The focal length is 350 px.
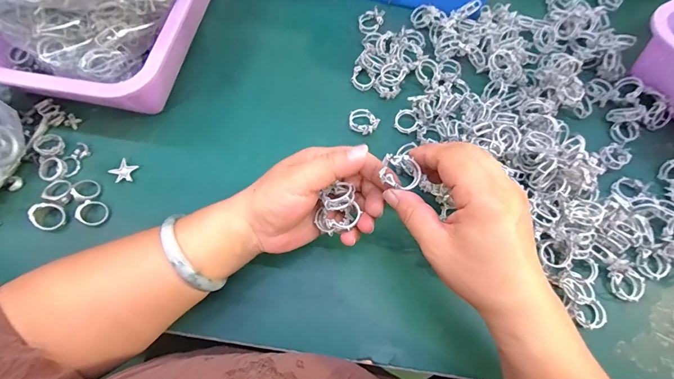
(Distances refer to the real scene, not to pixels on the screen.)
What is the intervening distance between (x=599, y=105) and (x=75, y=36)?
1.738ft

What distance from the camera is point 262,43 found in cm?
41.4

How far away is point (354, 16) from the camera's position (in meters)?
0.431

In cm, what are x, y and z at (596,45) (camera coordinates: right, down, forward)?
(28.8, -16.0, 38.4)

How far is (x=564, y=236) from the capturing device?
29.4 centimetres

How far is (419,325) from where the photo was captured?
0.999 ft

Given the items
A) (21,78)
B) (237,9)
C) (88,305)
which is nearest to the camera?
(88,305)

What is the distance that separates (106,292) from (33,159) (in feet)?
0.639

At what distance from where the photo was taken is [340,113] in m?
0.379

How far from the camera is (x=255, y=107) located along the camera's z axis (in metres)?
0.380

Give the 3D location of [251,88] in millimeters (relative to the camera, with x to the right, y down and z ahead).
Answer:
(-96, -114, 387)

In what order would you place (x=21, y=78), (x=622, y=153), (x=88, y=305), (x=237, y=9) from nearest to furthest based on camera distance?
(x=88, y=305) → (x=21, y=78) → (x=622, y=153) → (x=237, y=9)

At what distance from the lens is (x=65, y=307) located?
234 millimetres

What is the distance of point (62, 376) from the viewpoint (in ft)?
0.692

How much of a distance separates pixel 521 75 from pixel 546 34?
0.068m

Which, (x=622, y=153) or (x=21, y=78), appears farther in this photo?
(x=622, y=153)

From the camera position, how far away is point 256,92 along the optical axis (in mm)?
386

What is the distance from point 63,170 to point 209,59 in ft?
0.608

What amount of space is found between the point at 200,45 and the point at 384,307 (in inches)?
13.84

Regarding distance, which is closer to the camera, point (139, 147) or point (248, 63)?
point (139, 147)

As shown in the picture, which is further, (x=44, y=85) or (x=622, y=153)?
(x=622, y=153)

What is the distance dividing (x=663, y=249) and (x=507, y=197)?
0.240 metres

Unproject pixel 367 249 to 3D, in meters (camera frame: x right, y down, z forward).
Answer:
(0.028, 0.055, 0.317)
